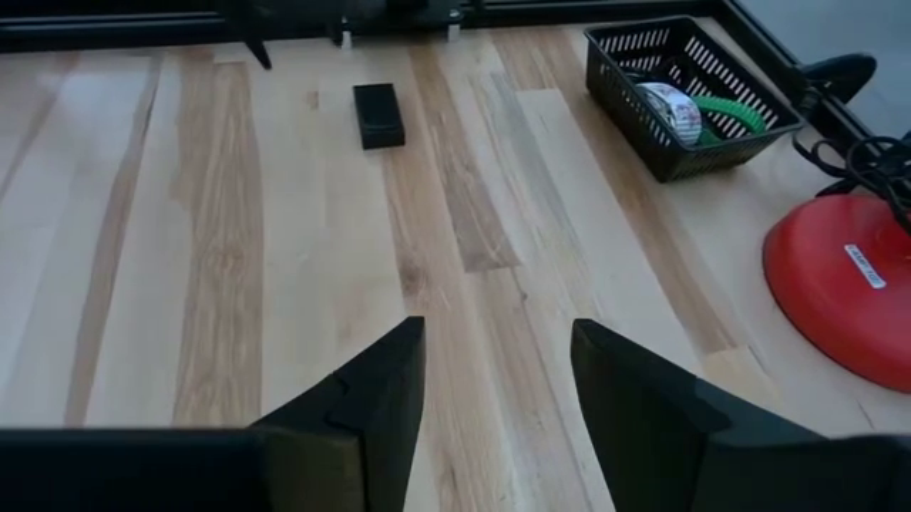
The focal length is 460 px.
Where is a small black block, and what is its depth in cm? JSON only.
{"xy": [379, 113], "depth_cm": 37.3}
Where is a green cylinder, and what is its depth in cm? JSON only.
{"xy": [732, 113], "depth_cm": 36.0}
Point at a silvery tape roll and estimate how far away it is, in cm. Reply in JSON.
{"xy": [665, 111], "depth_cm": 34.4}
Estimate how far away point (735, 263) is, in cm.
33.3
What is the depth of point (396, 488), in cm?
7.9
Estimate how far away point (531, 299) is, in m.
0.305
